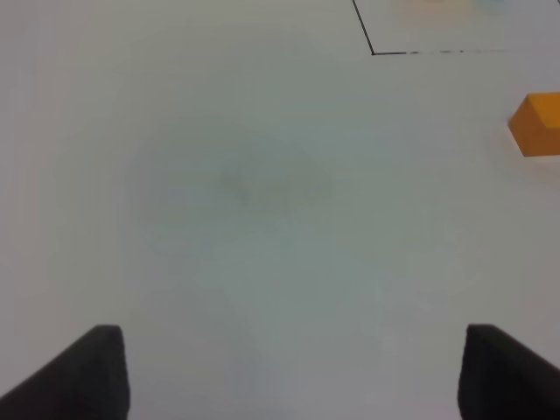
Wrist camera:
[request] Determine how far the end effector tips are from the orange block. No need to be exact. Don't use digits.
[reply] thirty-eight centimetres
